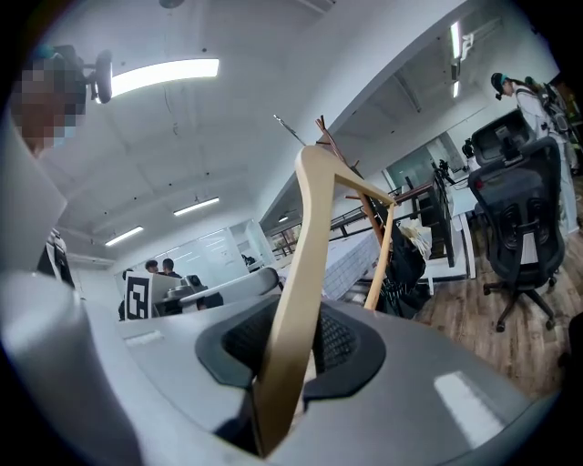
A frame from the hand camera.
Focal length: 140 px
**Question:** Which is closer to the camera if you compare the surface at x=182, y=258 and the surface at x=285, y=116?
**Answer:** the surface at x=285, y=116

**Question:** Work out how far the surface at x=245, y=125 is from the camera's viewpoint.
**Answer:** approx. 2.47 meters

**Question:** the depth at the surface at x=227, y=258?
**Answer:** approx. 4.17 meters

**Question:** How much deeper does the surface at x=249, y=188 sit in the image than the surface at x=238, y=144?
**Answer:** approx. 2.12 meters

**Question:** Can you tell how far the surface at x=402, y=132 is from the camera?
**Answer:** approx. 3.60 meters

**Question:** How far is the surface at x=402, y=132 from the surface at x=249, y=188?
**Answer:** approx. 6.17 meters

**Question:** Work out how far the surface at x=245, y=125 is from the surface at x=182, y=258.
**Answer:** approx. 4.10 meters

